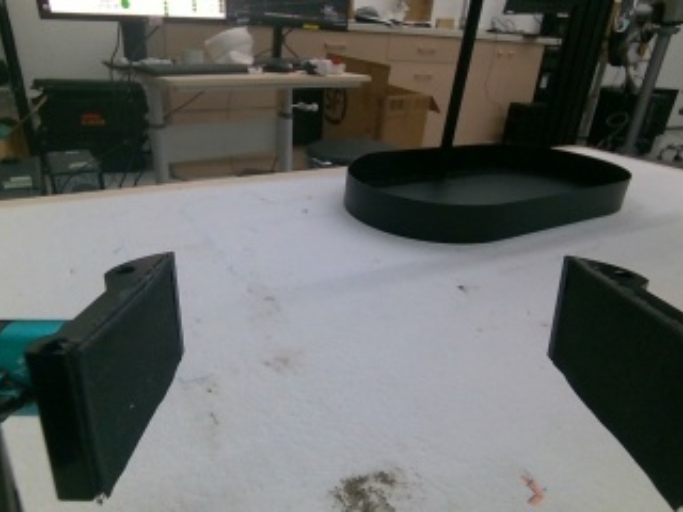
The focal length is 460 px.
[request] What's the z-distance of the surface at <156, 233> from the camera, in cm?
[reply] Approximately 34.2 centimetres
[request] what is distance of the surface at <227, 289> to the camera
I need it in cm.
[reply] Approximately 27.0 centimetres
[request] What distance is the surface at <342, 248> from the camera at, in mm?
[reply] Approximately 340 millimetres
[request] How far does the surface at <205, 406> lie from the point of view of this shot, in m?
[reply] Approximately 0.181 metres
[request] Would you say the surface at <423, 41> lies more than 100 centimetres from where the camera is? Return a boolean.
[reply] True
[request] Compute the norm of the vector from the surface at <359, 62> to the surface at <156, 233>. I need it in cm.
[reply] Approximately 195.8 centimetres
